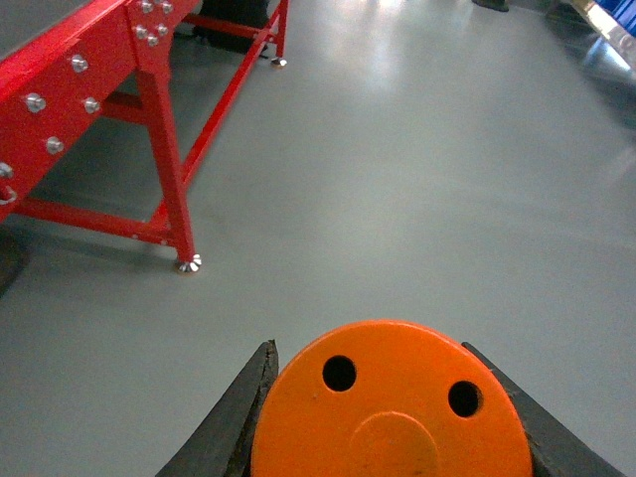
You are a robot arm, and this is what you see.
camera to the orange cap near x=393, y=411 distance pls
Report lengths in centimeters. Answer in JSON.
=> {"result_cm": 6.6}
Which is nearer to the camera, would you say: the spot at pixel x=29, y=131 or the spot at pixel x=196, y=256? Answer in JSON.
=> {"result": "spot at pixel x=29, y=131"}
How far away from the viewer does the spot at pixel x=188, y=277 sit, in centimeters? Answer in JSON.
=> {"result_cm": 122.2}
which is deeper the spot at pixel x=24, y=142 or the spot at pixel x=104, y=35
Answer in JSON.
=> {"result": "spot at pixel x=104, y=35"}
